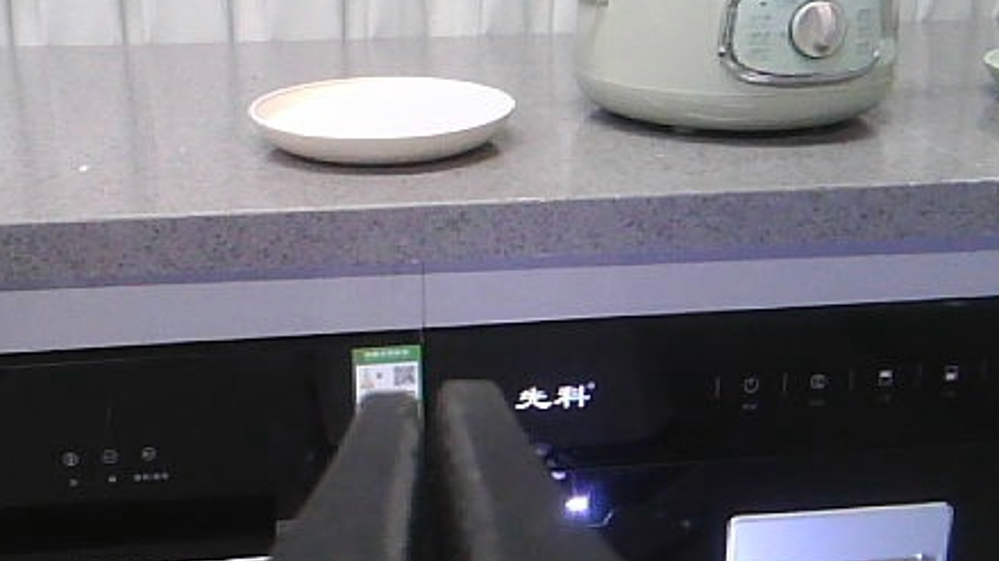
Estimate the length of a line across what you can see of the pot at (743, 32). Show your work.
Physical size ≈ 22.7 cm
Opposite edges: (576, 41), (896, 24)
Apparent size = √((896 - 576)² + (41 - 24)²) = 320 px
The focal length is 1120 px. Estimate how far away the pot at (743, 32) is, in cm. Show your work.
Distance = focal length · physical size / apparent size = 1120 · 22.7 / 320 = 79.5 cm
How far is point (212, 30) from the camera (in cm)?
129.0
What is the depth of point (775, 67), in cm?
76.6
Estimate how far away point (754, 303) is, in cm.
73.1
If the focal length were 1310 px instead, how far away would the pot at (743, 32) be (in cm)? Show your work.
Distance = focal length · physical size / apparent size = 1310 · 22.7 / 320 = 92.9 cm
